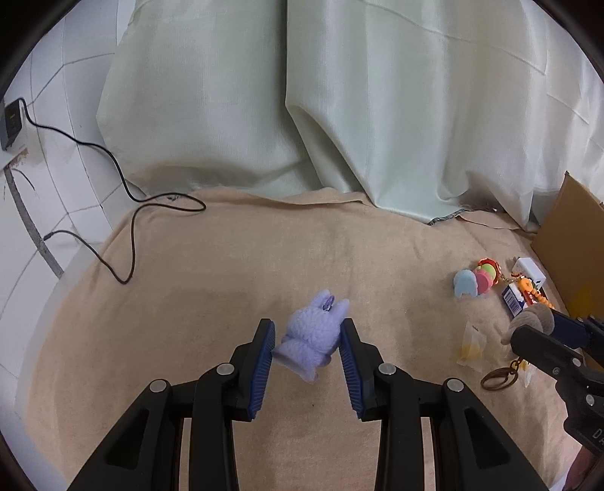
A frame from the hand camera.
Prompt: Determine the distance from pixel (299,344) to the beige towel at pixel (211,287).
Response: A string stretched from pixel (299,344) to the beige towel at pixel (211,287) would measure 16.1 centimetres.

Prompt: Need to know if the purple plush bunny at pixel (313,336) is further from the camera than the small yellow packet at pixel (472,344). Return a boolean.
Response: false

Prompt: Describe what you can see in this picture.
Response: A black gripper holds a small purple bunny-like toy above a beige cloth, with a pale curtain behind, a black cable on the left, and small colourful items and a cardboard box on the right.

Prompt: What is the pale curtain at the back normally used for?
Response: It is normally used to cover a window or screen off an area.

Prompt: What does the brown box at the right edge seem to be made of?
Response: It seems to be made of cardboard.

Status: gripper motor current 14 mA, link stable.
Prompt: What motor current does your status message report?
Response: 14 mA

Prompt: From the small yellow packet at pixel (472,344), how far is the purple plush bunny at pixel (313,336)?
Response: In the real scene, the small yellow packet at pixel (472,344) and the purple plush bunny at pixel (313,336) are separated by 18.4 centimetres, point to point.

